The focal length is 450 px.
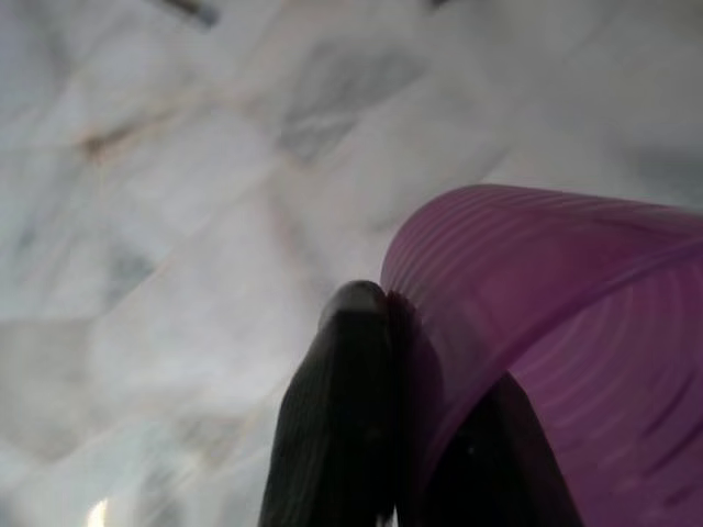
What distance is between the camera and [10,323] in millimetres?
846

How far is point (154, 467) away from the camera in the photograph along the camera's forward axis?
782mm

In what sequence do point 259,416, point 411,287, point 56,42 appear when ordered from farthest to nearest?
point 56,42 > point 259,416 > point 411,287

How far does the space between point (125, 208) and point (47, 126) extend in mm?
237

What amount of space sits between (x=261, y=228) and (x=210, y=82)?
286mm

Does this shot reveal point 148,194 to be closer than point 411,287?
No

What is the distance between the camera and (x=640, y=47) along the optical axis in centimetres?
80.1

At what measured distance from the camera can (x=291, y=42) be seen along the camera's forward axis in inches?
31.13

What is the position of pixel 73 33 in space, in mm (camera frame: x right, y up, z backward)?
(-543, 440, -848)

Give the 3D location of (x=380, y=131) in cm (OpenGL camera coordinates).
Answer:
(4.4, 22.9, -77.8)

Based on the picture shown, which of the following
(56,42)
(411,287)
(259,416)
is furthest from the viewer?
(56,42)

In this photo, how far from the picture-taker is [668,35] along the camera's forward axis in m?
0.80

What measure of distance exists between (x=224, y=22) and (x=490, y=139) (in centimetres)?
52.6

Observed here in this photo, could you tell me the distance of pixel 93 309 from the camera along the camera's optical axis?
0.81 metres

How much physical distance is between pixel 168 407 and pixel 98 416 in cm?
14.4

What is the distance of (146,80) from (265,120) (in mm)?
244

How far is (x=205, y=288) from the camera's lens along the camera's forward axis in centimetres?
78.0

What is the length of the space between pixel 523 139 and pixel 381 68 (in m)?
0.28

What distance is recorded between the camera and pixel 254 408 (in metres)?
0.75

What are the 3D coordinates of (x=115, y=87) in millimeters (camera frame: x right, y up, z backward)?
(-448, 327, -825)

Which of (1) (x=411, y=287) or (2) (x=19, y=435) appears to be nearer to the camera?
(1) (x=411, y=287)

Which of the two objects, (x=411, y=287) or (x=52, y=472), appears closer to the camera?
(x=411, y=287)

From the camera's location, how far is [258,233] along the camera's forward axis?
772mm
